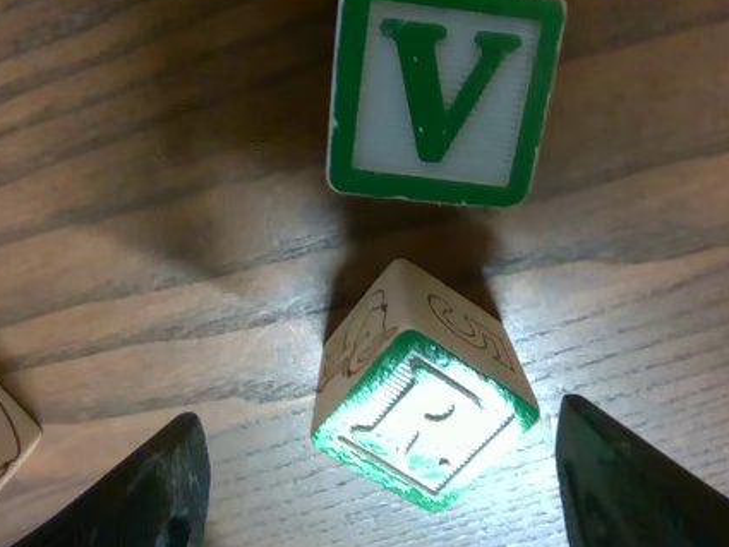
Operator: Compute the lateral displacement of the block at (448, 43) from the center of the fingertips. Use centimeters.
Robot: 1.1 to the right
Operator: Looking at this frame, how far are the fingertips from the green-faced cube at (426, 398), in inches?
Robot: 0.6
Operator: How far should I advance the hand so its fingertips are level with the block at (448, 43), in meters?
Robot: 0.007
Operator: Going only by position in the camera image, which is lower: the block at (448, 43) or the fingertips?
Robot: the fingertips
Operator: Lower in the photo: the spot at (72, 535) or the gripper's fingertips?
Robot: the spot at (72, 535)
